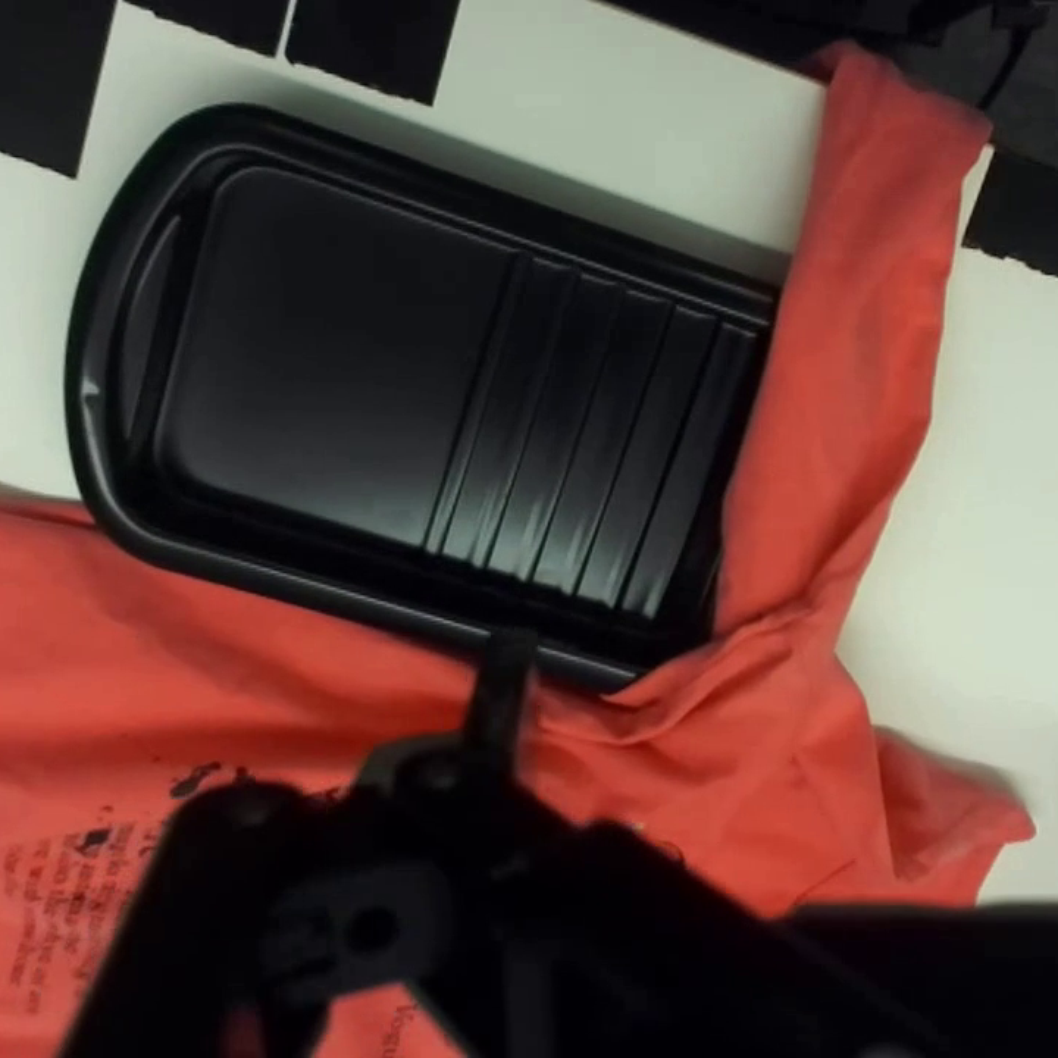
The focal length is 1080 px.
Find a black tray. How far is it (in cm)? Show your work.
Pixel: (343, 351)
Edge pixels: (348, 617), (471, 182)
Span in the image = sqrt((471 - 348)^2 + (617 - 182)^2) = 452 px
Physical span ≈ 15.3 cm
Depth = focal length * physical span / span in the image = 1080 * 15.3 / 452 = 36.6 cm
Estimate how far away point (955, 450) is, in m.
0.40
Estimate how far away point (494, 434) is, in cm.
39.0
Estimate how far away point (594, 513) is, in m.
0.40
